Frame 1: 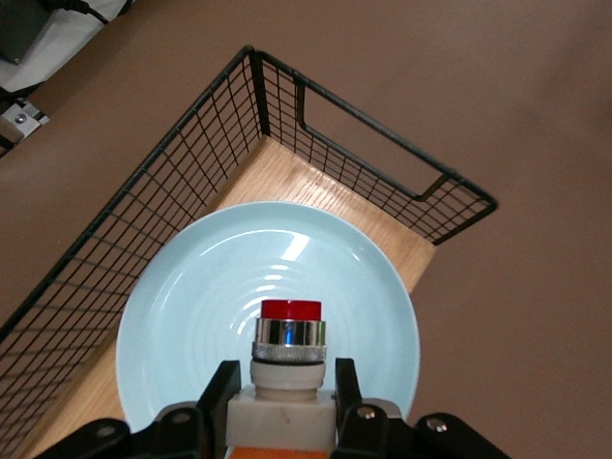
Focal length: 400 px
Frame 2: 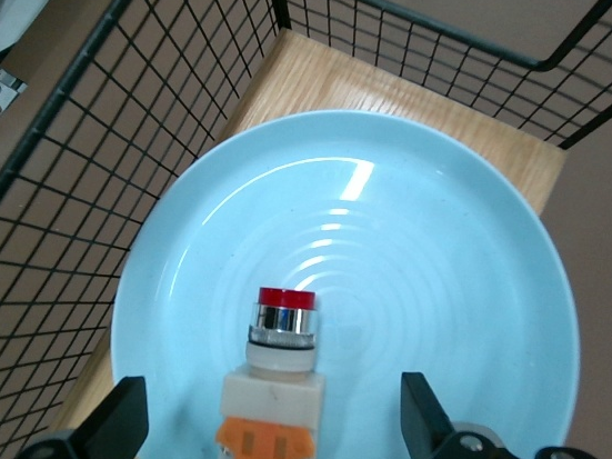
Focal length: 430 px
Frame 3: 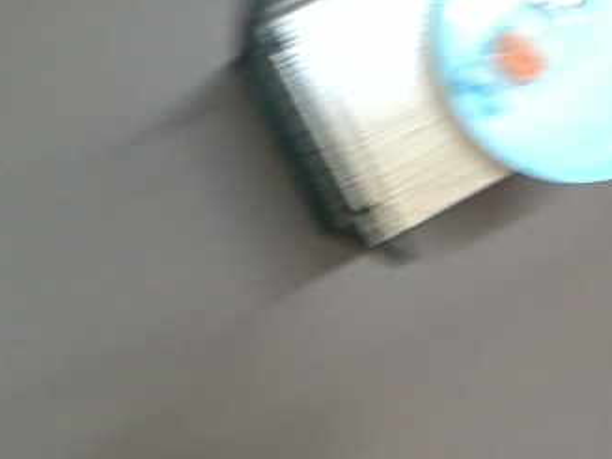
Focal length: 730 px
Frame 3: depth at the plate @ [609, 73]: 0.43 m.
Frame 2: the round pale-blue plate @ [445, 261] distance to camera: 0.18 m.
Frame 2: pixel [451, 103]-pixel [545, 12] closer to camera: Pixel [451, 103].
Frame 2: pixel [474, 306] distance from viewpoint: 0.18 m.
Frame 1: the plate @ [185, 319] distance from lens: 0.26 m.
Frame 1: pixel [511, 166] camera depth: 0.48 m.
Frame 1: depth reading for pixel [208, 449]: 0.12 m.
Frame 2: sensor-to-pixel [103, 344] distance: 0.20 m.
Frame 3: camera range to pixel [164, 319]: 0.58 m.
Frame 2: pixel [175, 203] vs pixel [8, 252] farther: Pixel [8, 252].
